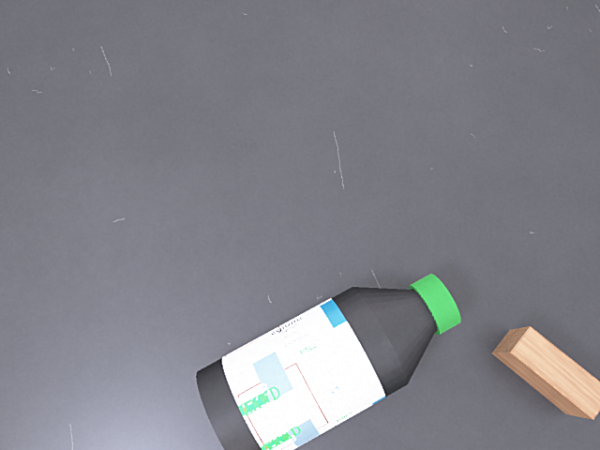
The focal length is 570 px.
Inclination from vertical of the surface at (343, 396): 54°
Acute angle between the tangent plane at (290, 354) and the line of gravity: 65°
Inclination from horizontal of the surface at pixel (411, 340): 40°
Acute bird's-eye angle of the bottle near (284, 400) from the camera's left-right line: 28°
